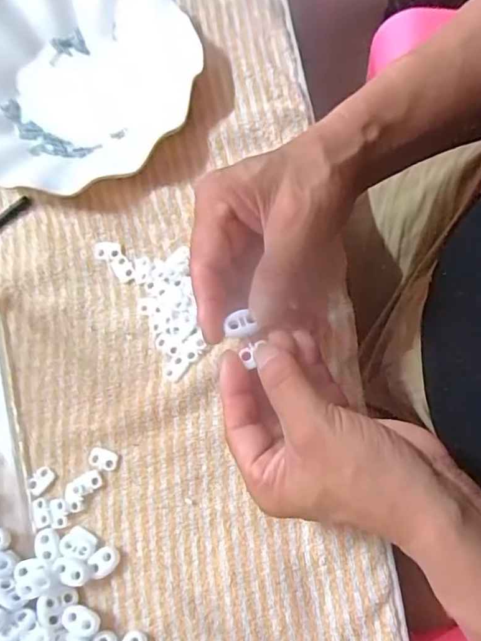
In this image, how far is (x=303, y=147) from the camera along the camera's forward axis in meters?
0.292

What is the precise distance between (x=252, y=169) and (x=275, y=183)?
15 mm

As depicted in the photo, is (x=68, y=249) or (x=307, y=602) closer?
(x=307, y=602)

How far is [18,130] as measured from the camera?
42.7 centimetres

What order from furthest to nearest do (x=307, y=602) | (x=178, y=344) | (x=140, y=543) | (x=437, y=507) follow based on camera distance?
(x=178, y=344), (x=140, y=543), (x=307, y=602), (x=437, y=507)

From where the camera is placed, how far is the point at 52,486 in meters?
0.323

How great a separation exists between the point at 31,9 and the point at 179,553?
0.418 meters

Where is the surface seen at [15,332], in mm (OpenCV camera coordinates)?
(-153, 14, 372)

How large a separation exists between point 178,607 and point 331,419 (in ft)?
0.533

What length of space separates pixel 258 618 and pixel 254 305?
0.610ft

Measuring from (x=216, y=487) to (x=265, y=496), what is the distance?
2.65 inches

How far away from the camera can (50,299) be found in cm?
37.6

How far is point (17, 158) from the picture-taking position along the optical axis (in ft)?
1.337

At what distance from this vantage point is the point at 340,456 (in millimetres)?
213

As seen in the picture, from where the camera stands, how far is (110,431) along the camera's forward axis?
12.97 inches

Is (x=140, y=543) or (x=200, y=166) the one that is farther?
(x=200, y=166)

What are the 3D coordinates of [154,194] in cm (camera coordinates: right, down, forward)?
(-5.8, -8.3, 38.8)

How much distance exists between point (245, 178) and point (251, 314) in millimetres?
71

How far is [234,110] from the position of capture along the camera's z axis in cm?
40.4

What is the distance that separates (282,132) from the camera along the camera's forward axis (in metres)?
0.388

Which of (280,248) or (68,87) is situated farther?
(68,87)

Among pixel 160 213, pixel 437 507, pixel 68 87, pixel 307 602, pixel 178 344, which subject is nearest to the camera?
pixel 437 507

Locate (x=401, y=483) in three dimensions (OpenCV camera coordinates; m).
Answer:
(0.073, 0.074, 0.208)
